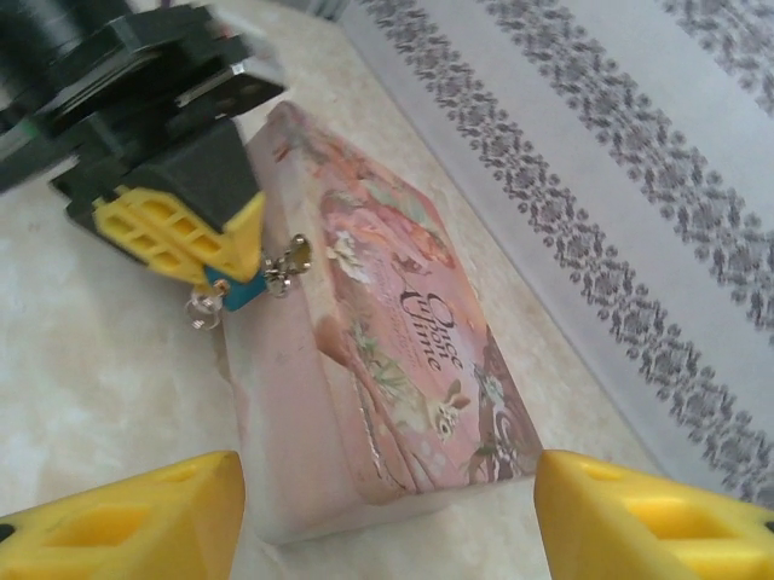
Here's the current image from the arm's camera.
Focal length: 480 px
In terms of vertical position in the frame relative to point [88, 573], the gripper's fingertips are further up.
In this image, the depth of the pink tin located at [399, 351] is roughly 25cm.
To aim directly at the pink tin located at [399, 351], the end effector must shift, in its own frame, down.
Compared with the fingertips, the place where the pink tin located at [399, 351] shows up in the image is higher.
